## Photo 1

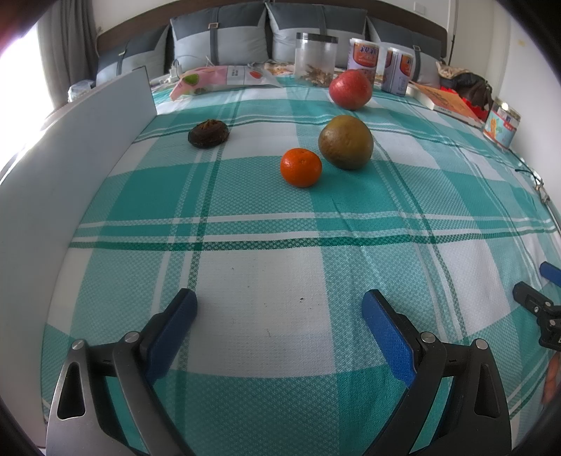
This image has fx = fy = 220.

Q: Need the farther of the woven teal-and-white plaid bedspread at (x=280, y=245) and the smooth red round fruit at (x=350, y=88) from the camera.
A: Of the woven teal-and-white plaid bedspread at (x=280, y=245) and the smooth red round fruit at (x=350, y=88), the camera is farther from the smooth red round fruit.
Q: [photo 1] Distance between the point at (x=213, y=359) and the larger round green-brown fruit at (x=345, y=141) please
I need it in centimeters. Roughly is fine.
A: The vector from the point at (x=213, y=359) to the larger round green-brown fruit at (x=345, y=141) has a length of 17 centimeters.
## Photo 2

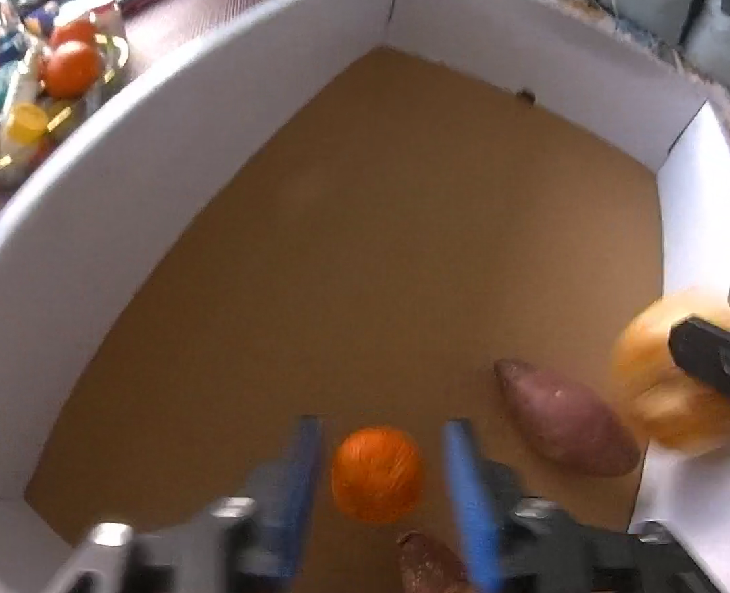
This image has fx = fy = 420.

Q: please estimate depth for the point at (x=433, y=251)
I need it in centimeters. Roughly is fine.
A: The distance between the lens and the point at (x=433, y=251) is 23 centimeters.
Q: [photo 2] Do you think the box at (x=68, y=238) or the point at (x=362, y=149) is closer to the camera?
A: In the depth comparison of the box at (x=68, y=238) and the point at (x=362, y=149), the closer one is the box at (x=68, y=238).
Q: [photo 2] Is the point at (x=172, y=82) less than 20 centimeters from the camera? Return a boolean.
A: True
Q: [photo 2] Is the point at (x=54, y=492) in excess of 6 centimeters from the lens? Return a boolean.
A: True
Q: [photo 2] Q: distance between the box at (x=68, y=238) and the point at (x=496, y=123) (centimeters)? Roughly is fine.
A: A straight line from the box at (x=68, y=238) to the point at (x=496, y=123) would be 30 centimeters long.
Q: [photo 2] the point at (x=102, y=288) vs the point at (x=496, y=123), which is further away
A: Between the point at (x=102, y=288) and the point at (x=496, y=123), the greater distance from the camera belongs to the point at (x=496, y=123).
